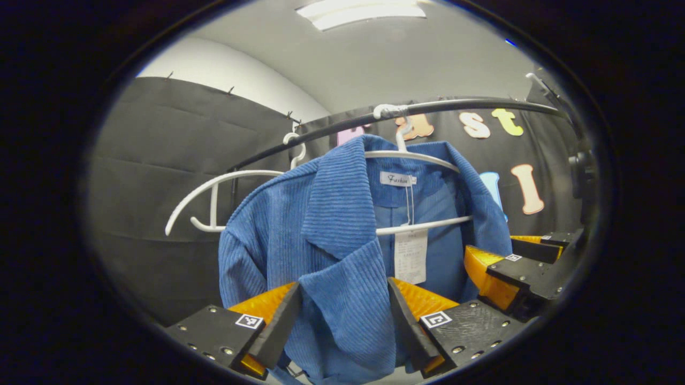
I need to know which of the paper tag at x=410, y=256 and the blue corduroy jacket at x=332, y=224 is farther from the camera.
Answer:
My answer is the paper tag.
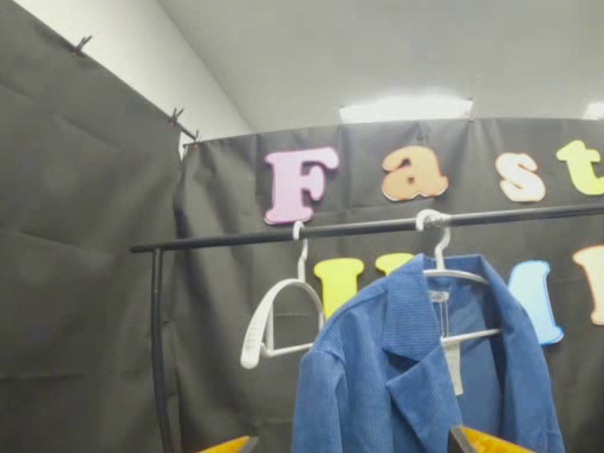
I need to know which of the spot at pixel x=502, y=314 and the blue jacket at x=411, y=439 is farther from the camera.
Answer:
My answer is the spot at pixel x=502, y=314.
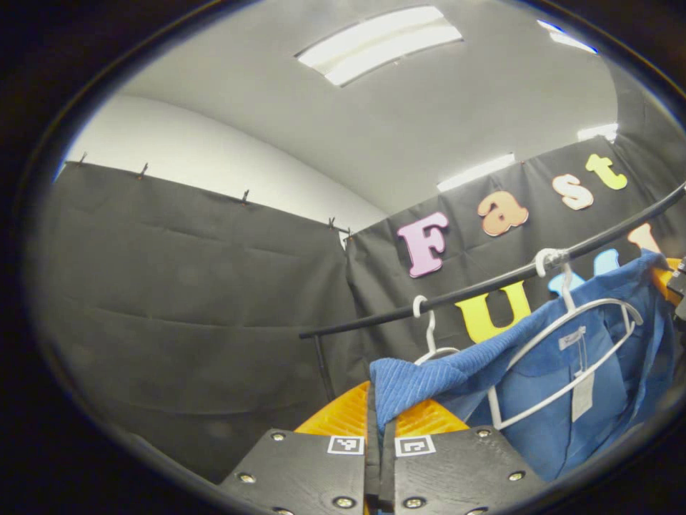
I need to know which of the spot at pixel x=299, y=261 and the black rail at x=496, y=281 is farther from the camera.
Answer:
My answer is the spot at pixel x=299, y=261.
